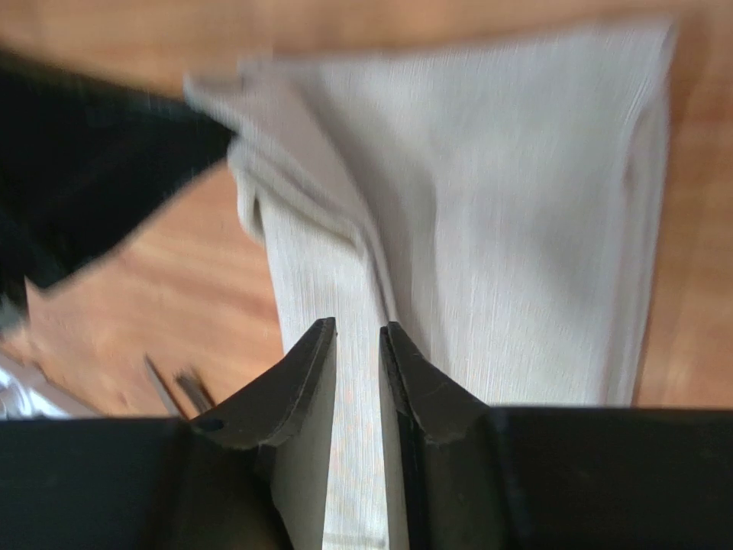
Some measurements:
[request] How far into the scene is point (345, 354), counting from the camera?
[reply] 246 mm.
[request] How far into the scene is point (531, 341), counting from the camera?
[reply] 187 mm.
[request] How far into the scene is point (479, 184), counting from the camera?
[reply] 177 mm.
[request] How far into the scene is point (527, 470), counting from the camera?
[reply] 32 mm.
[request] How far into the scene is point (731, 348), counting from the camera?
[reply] 149 mm.
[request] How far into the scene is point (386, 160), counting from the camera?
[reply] 196 mm.
